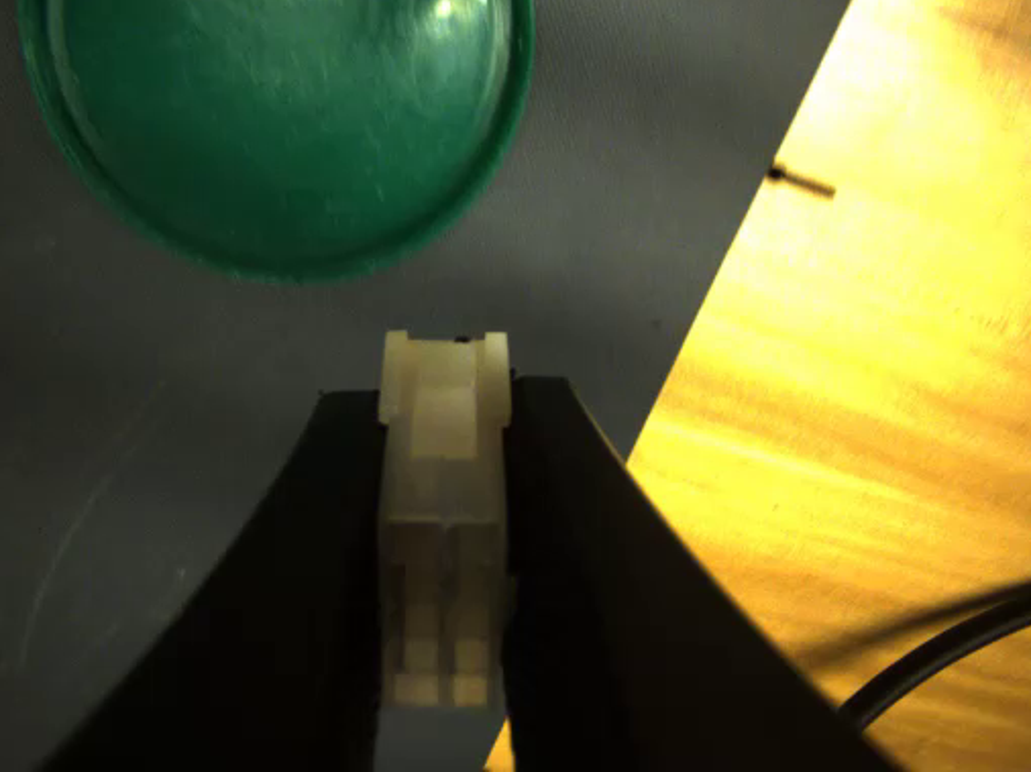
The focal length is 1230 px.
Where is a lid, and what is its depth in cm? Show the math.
Position in the image: (276, 29)
Edges: (21, 37), (532, 37)
Span in pixels = 532 - 21 = 511 px
True span ≈ 8.0 cm
Depth = focal length · true span / span in pixels = 1230 · 8.0 / 511 = 19.3 cm
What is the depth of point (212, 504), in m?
0.229
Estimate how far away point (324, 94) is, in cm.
19.5
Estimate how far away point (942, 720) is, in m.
0.265
